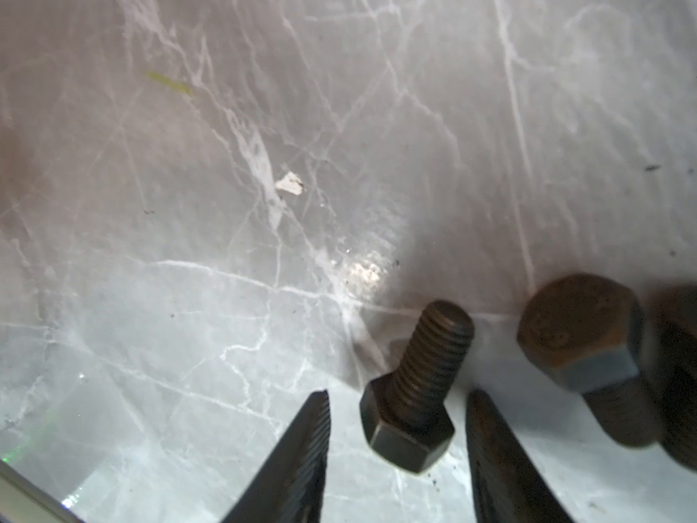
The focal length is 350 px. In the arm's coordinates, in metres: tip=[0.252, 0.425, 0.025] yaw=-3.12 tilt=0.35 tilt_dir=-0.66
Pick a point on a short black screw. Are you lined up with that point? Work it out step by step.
Short black screw: at (414, 394)
Where the gripper would land: (393, 409)
Gap right in the picture ≈ 0.007 m
Gap up in the picture ≈ 0.012 m
Picture right, in the arm's axes = (cos(yaw), sin(yaw)) = (cos(-3.12), sin(-3.12)) = (-1.000, -0.022)
Picture up, in the arm's axes = (-sin(yaw), cos(yaw)) = (0.022, -1.000)
Move = gap right · picture right + gap up · picture up = 0.007 · (-1.000, -0.022) + 0.012 · (0.022, -1.000) = (-0.007, -0.012) m
New position = tip + move = (0.252, 0.425) + (-0.007, -0.012) = (0.245, 0.413) m
Length of the move = √((-0.007)² + (-0.012)²) = 0.014 m
Lined up (within 0.02 m)? 0.014 < 0.02, so yes
